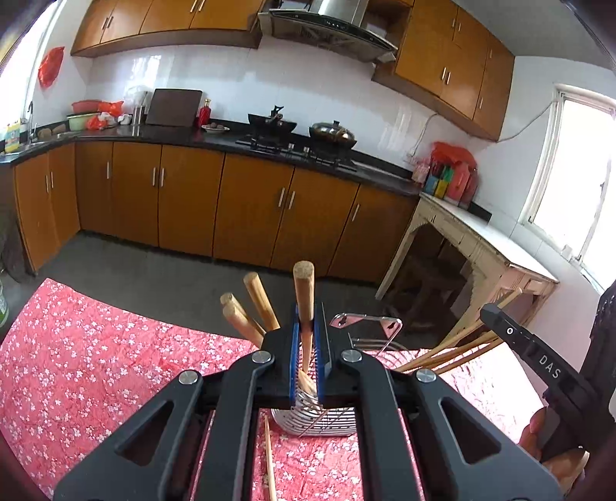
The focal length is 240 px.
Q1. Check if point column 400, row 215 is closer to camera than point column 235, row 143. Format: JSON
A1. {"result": false}

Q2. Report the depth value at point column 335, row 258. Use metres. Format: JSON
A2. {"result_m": 1.53}

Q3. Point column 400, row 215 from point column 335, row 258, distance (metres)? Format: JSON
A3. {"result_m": 0.50}

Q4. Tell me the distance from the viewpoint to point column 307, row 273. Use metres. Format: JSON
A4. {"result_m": 0.10}

